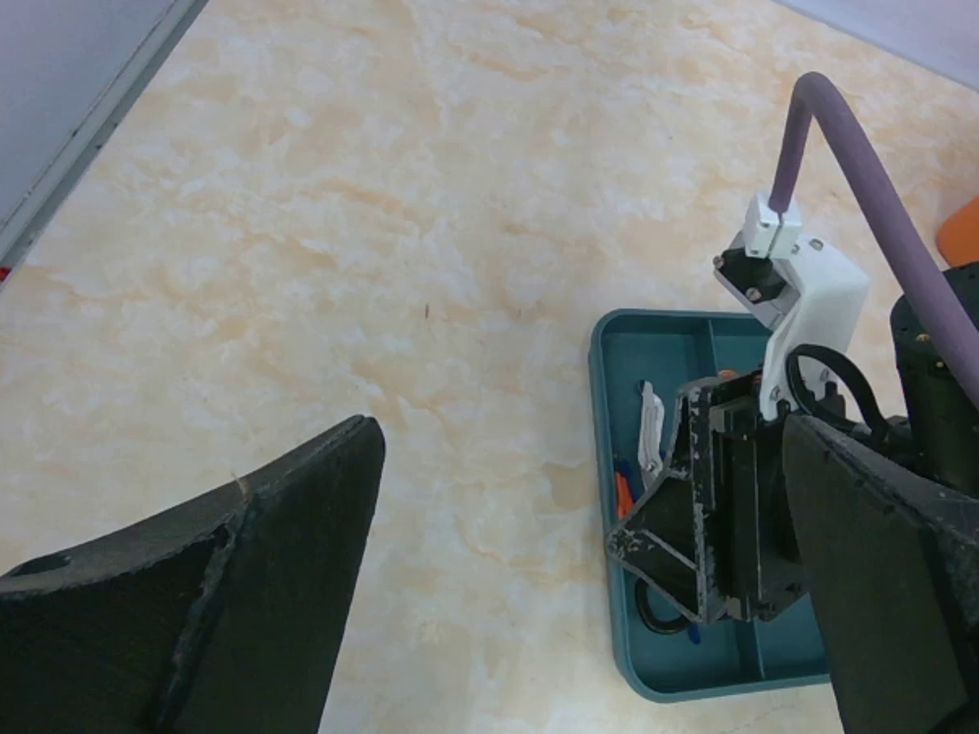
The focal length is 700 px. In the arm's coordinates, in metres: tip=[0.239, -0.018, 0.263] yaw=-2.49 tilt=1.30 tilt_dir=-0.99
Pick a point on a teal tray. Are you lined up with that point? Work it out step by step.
Teal tray: pixel (671, 348)
Going straight down, the gripper lands at: (465, 568)
Offset right in the image ≈ 0.122 m
Offset up in the image ≈ 0.140 m
Image right, in the arm's axes = (cos(yaw), sin(yaw)) = (cos(-2.49), sin(-2.49)) = (-0.795, -0.606)
Image up, in the arm's axes = (-sin(yaw), cos(yaw)) = (0.606, -0.795)
Move = offset right * image right + offset up * image up = 0.122 * (-0.795, -0.606) + 0.140 * (0.606, -0.795) = (-0.012, -0.185) m
New position = tip + move = (0.239, -0.018) + (-0.012, -0.185) = (0.227, -0.203) m
Distance to move = sqrt((-0.012)^2 + (-0.185)^2) = 0.185 m
Lined up (within 0.02 m)? 0.185 >= 0.02, so no
